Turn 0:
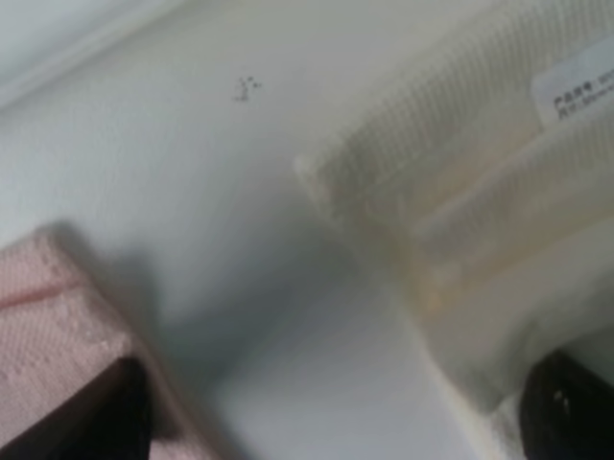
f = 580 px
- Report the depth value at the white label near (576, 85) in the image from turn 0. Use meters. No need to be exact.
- 0.10 metres
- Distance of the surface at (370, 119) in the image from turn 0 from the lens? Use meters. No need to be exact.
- 0.10 metres
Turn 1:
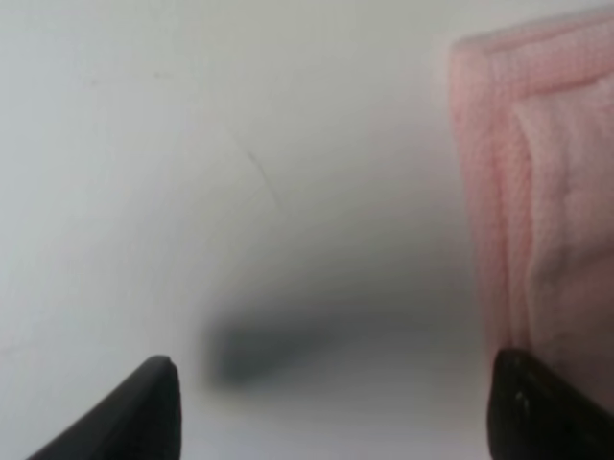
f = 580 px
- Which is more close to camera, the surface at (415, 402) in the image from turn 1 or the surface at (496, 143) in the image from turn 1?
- The surface at (496, 143) in the image from turn 1
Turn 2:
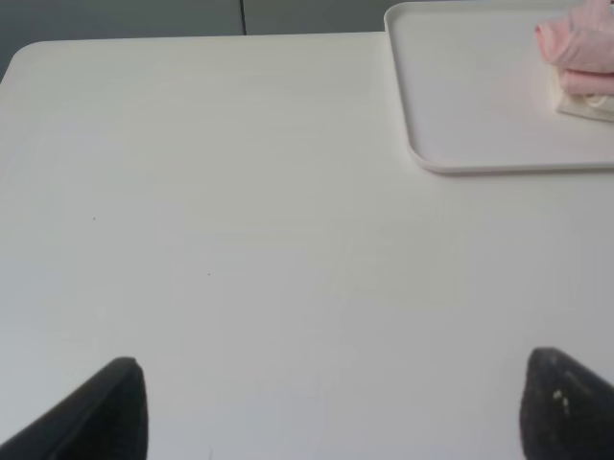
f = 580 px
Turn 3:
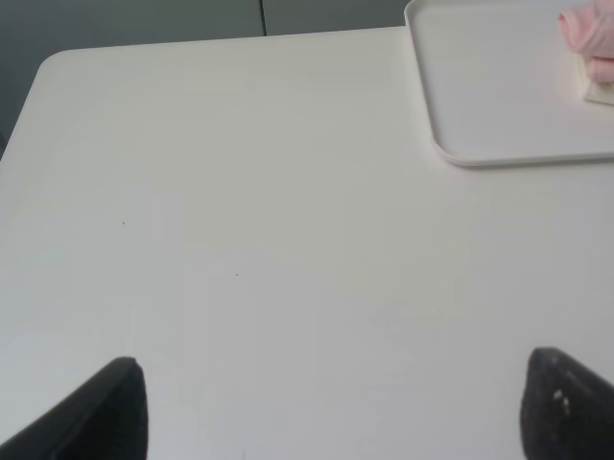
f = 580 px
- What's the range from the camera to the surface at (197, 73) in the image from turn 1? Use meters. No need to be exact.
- 0.11 metres
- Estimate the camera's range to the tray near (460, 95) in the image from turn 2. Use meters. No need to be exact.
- 0.60 metres
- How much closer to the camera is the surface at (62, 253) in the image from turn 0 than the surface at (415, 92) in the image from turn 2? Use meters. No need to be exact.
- 0.50 metres
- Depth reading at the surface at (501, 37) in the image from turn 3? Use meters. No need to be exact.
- 0.64 metres
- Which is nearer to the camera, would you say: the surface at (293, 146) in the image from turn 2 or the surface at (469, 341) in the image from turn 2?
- The surface at (469, 341) in the image from turn 2
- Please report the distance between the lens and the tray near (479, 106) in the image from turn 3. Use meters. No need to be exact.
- 0.57 metres
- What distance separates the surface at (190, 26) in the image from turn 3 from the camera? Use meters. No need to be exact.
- 0.68 metres
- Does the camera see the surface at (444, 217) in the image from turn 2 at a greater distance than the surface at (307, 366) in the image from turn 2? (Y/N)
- Y
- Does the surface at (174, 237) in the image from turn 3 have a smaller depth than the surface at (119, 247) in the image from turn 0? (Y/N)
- N
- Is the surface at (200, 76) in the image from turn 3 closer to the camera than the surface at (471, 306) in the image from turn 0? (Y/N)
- N
